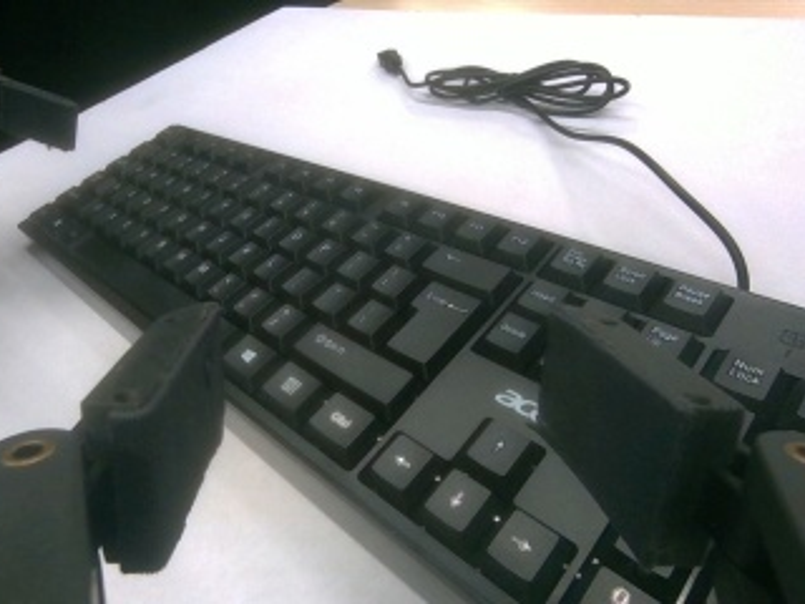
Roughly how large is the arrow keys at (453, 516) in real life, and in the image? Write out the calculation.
Physical span ~ 1.8 cm
Edges: (438, 536), (480, 483)
Apparent span = sqrt((480 - 438)**2 + (536 - 483)**2) = 68 px
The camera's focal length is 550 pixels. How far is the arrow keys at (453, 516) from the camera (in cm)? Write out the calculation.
Distance = focal length * physical span / apparent span = 550 * 1.8 / 68 = 14.6 cm
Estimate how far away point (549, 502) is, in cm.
13.9
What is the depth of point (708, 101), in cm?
28.8
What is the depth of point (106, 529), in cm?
6.7
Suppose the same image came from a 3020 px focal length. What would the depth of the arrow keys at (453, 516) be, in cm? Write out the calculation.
Distance = focal length * physical span / apparent span = 3020 * 1.8 / 68 = 79.9 cm
